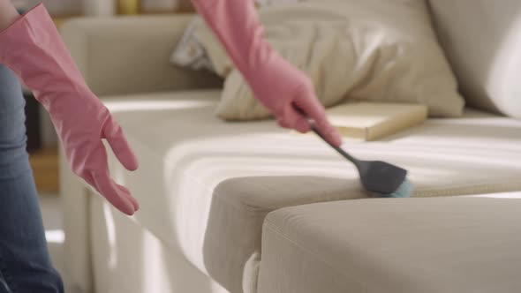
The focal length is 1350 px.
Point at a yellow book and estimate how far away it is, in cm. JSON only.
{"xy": [375, 118], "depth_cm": 256.9}
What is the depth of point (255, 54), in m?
2.34
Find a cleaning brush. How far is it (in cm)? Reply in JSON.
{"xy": [374, 173], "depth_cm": 215.7}
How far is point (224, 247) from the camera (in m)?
2.17
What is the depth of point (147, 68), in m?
3.18
